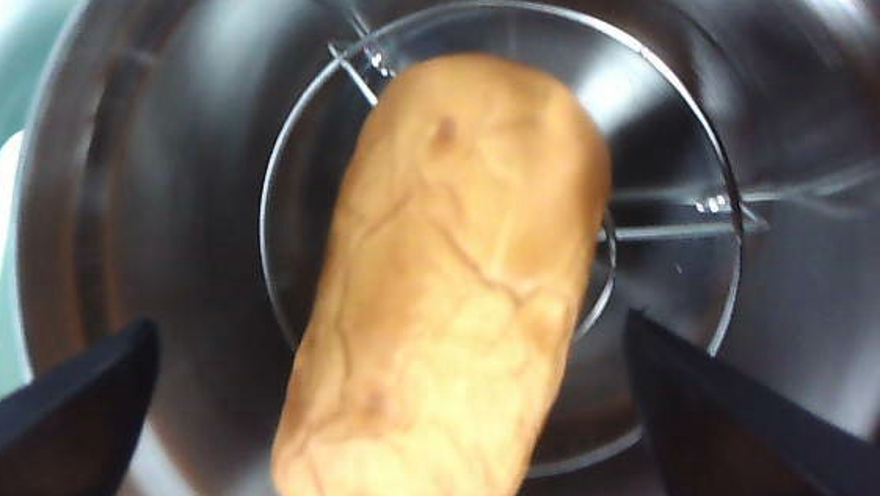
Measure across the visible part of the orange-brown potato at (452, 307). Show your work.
True size ≈ 4.3 cm
Edge pixels: (322, 272), (573, 340)
Size in the image = sqrt((573 - 322)^2 + (340 - 272)^2) = 260 px
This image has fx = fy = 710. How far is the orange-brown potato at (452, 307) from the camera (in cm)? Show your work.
Distance from the camera = focal length * true size / size in the image = 710 * 4.3 / 260 = 11.7 cm
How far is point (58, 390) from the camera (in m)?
0.095
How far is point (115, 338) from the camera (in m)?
0.113
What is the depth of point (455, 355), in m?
0.110
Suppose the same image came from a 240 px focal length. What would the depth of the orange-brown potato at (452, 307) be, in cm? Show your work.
Distance from the camera = focal length * true size / size in the image = 240 * 4.3 / 260 = 4.0 cm
